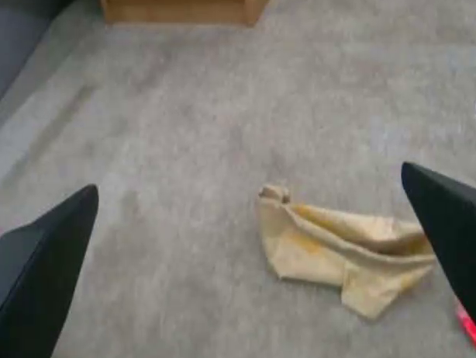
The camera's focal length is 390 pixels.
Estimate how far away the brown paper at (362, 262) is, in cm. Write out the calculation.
True span ≈ 16.4 cm
Opposite edges: (261, 235), (420, 278)
Apparent span = sqrt((420 - 261)^2 + (278 - 235)^2) = 165 px
Distance from the camera = focal length * true span / apparent span = 390 * 16.4 / 165 = 38.8 cm
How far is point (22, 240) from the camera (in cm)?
9.6
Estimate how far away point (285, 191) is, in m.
0.444
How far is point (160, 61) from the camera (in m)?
0.801
